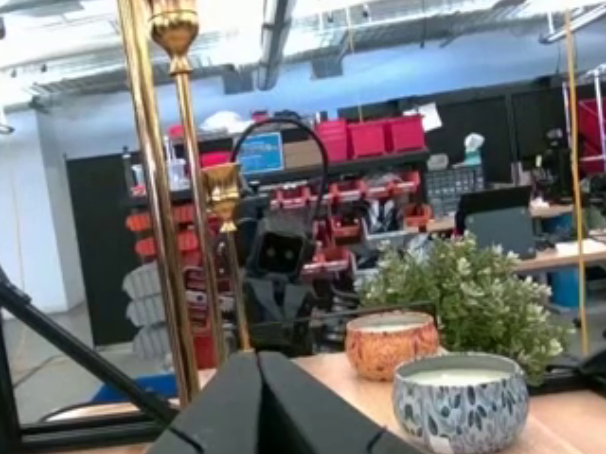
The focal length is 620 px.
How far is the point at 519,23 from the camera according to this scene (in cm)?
550.7

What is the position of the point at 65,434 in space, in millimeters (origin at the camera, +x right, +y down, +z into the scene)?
(-310, 272, 751)

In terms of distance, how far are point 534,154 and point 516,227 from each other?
10.362 ft

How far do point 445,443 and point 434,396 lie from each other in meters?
0.022

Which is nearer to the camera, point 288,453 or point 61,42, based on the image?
point 288,453

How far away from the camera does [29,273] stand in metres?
4.889

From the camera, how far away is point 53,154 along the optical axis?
5.066 m

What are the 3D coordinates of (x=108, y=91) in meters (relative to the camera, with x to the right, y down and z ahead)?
(-1.678, -1.170, 5.197)

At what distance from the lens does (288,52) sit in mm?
5118

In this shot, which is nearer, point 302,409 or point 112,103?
point 302,409

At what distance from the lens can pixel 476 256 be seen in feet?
1.934

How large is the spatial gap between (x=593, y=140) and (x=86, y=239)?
388.7 cm

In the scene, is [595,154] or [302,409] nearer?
[302,409]

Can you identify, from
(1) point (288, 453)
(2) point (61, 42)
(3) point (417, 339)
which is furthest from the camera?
(2) point (61, 42)

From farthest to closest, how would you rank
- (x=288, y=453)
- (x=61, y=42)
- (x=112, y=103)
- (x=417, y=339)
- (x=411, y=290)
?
1. (x=112, y=103)
2. (x=61, y=42)
3. (x=411, y=290)
4. (x=417, y=339)
5. (x=288, y=453)

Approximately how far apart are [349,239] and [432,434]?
84.30 inches

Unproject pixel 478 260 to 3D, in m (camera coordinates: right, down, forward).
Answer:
(0.153, 0.031, 0.586)

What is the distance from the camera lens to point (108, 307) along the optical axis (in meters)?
4.703

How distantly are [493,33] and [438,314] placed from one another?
541.9 cm

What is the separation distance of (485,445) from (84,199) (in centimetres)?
484.4

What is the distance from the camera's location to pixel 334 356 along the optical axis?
0.494 meters

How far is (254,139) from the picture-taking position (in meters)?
2.402

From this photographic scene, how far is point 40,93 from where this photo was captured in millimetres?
5068
